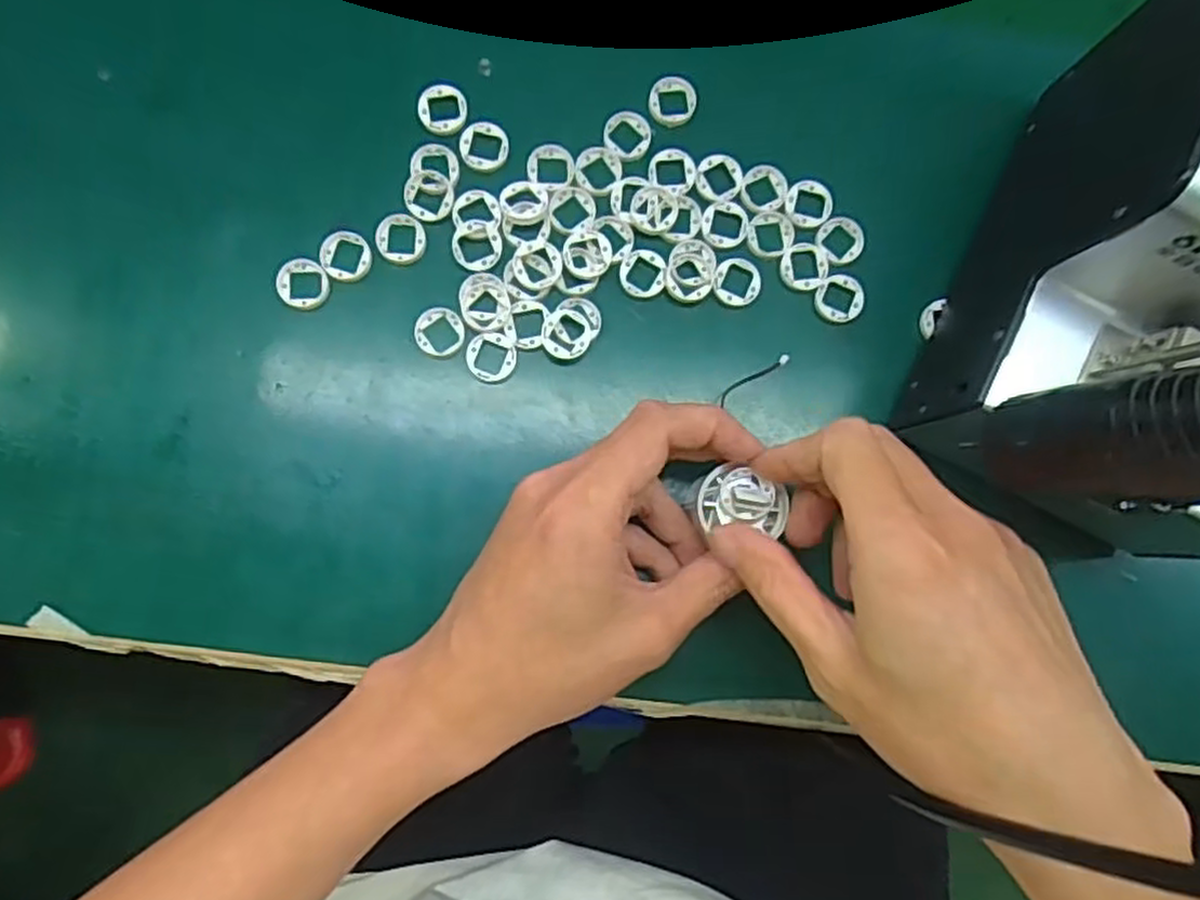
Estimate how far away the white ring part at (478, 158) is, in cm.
36.1
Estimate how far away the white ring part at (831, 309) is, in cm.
36.5
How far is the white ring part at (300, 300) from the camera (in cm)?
35.2
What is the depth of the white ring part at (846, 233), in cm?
37.1
